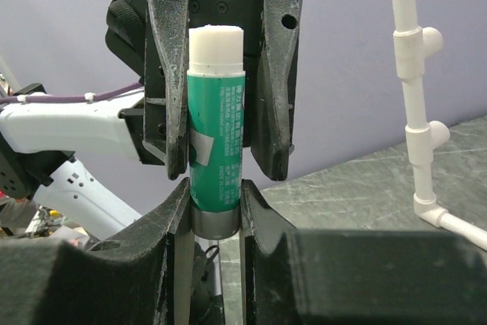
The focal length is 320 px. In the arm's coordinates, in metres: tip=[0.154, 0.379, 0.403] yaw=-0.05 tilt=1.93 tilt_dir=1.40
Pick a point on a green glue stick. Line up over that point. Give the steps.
Green glue stick: pixel (215, 40)
Spot straight below the gripper: (221, 186)
Offset right in the picture ≈ 0.021 m
Offset up in the picture ≈ -0.020 m (measured in the arm's xy plane; from this camera angle, the point appears above the landing spot)
Picture right, in the arm's axes = (cos(yaw), sin(yaw)) = (cos(-0.05), sin(-0.05)) = (0.999, -0.050)
Picture up, in the arm's axes = (-sin(yaw), cos(yaw)) = (0.050, 0.999)
Move = offset right × picture right + offset up × picture up = 0.021 × (0.999, -0.050) + (-0.020) × (0.050, 0.999) = (0.020, -0.021) m
Target = tip + move = (0.154, 0.379) + (0.020, -0.021) = (0.174, 0.358) m
Length of the move = √(0.020² + (-0.021)²) = 0.029 m
Lined up to begin with (within 0.02 m)? 0.029 ≥ 0.02, so no
